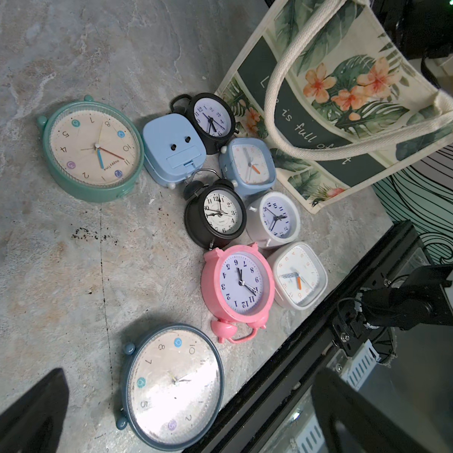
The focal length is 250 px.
To touch the handle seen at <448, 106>, would the camera have to travel farther than the blue-rimmed alarm clock seen at <246, 161> is from it? No.
If the canvas bag seen at <359, 117> were slid sideways to the nearer side edge of the photo, which edge would it reach, left or right? Right.
Is the claim 'the blue-rimmed alarm clock seen at <246, 161> is nearer the camera than the handle' true? No.
Suppose someone pokes the canvas bag seen at <359, 117> so it slides left in the picture; does it go toward the centre or away from the centre of the frame? Toward the centre.
If the picture were reflected across its vertical centre line, is the handle then to the left or right of the big teal alarm clock seen at <93, 145>? Left.
With left and right reversed by mistake, which of the blue-rimmed alarm clock seen at <246, 161> or the big teal alarm clock seen at <93, 145> would be picked as 'the one on the left'? The blue-rimmed alarm clock.
